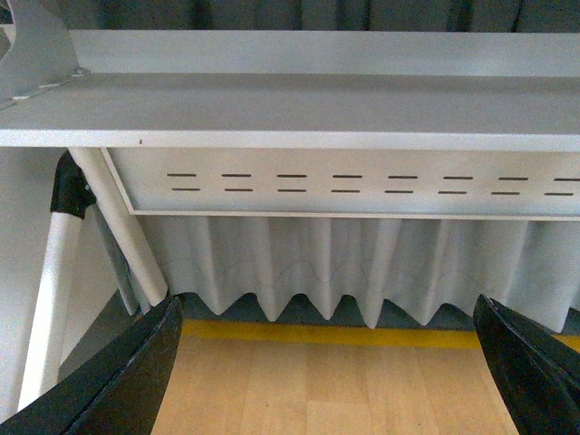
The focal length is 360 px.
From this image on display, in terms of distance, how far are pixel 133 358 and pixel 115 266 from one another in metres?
0.68

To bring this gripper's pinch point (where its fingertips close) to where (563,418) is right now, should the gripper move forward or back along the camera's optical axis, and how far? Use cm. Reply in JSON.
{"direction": "back", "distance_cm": 3.2}

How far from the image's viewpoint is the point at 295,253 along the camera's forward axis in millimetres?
758

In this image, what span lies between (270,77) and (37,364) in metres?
0.48

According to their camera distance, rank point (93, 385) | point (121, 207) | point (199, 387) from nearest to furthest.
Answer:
point (93, 385)
point (121, 207)
point (199, 387)

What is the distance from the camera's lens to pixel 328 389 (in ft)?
2.25

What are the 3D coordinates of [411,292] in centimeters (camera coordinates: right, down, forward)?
(26.3, 14.9, 77.6)

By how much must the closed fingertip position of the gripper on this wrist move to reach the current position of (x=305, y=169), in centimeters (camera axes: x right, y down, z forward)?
(1.6, -10.3, 44.9)

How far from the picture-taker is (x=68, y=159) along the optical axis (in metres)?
0.53

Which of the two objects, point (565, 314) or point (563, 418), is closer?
point (563, 418)

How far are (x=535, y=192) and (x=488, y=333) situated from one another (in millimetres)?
625

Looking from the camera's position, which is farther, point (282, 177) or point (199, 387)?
point (199, 387)

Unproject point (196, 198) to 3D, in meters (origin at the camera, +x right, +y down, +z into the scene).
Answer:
(-0.155, -0.040, 0.599)

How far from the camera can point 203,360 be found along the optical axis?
72.7 cm

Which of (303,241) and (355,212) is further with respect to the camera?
(303,241)

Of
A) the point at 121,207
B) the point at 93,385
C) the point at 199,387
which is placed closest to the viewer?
the point at 93,385

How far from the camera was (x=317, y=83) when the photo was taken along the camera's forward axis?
1.655ft

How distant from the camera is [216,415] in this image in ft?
2.12

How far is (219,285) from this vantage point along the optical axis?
0.76m

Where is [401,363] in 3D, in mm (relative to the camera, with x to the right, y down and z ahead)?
(223, 282, 720)

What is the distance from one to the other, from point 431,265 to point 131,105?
1.911 ft

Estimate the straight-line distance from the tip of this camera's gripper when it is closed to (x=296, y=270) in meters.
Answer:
0.69

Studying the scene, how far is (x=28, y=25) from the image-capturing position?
0.43 m

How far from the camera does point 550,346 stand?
0.08 meters

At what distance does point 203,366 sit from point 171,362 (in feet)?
2.25

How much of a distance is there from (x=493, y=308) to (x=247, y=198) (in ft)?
1.73

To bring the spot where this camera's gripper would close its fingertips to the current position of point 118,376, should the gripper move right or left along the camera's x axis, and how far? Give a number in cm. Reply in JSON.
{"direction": "left", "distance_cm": 4.2}
